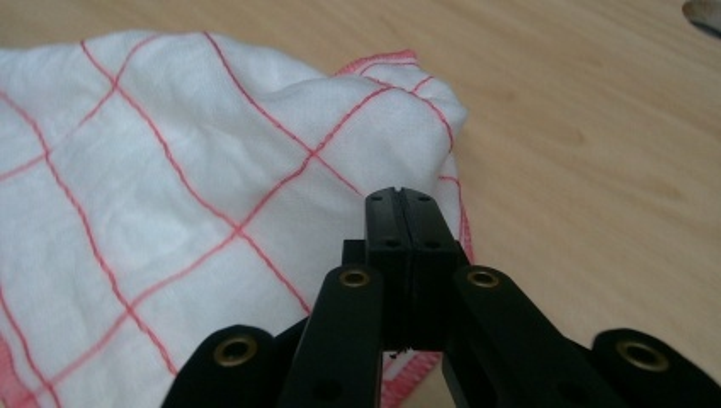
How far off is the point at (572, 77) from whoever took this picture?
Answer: Around 0.214 meters.
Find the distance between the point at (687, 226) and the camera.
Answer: Around 0.168 meters.
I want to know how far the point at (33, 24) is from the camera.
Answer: Around 0.216 meters.
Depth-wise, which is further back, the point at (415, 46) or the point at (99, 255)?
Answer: The point at (415, 46).
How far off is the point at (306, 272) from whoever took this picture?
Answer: Around 0.137 meters.
